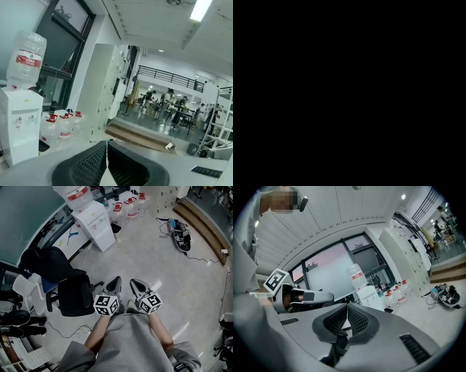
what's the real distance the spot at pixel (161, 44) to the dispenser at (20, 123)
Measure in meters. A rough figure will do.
3.4
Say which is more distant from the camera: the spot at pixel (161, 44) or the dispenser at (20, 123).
spot at pixel (161, 44)
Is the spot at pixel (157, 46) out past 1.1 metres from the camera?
Yes
